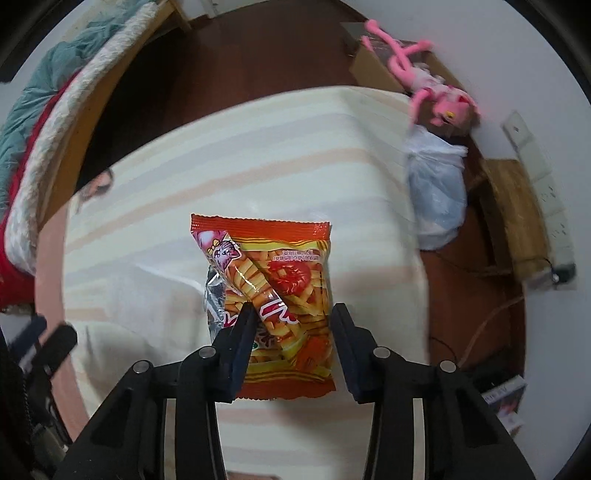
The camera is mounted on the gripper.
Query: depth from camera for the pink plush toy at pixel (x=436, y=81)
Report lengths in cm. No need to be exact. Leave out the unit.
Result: 37
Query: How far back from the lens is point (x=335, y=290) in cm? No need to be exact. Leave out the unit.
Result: 13
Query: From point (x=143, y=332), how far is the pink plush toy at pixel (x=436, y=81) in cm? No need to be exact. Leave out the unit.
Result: 72
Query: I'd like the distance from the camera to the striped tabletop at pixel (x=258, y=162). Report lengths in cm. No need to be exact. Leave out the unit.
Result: 15
